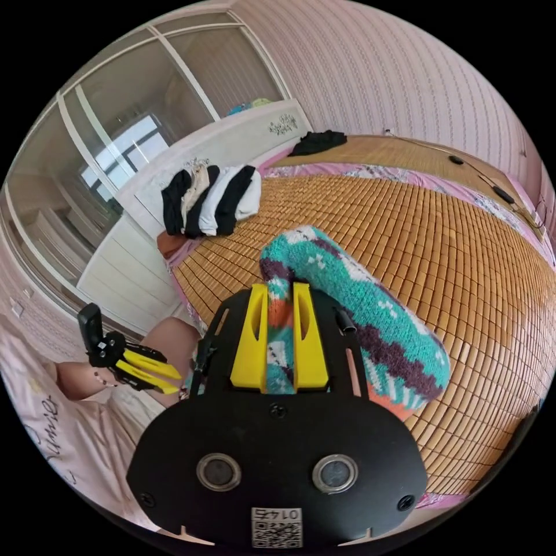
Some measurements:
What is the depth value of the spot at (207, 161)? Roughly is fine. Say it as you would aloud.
ninety-two centimetres
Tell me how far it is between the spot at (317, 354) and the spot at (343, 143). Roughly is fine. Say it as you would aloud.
one hundred fifty-six centimetres
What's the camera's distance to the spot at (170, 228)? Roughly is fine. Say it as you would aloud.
sixty-one centimetres
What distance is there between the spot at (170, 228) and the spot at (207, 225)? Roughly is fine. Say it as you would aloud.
twenty centimetres
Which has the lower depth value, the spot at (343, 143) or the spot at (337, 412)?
the spot at (337, 412)
